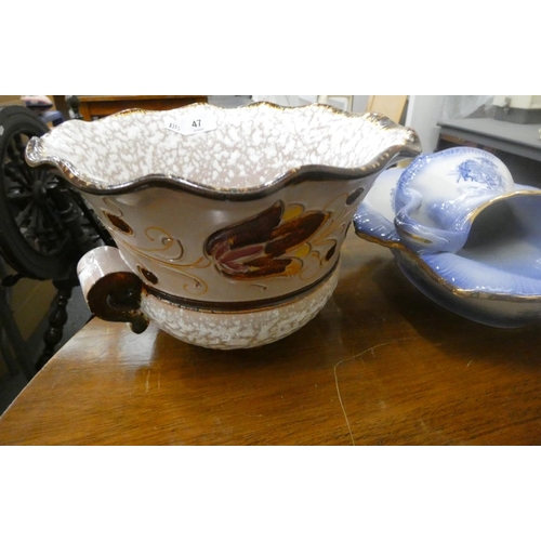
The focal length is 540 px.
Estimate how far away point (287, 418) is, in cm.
45.6
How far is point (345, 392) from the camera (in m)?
0.48
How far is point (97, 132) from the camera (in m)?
0.53
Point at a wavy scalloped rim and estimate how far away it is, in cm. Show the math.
Pixel: (263, 186)
Opposite edges: (29, 160), (419, 147)
Span in pixels = sqrt((419 - 29)^2 + (160 - 147)^2) = 390 px
Real span: about 28.3 cm
Distance = focal length * real span / span in pixels = 540 * 28.3 / 390 = 39.2 cm
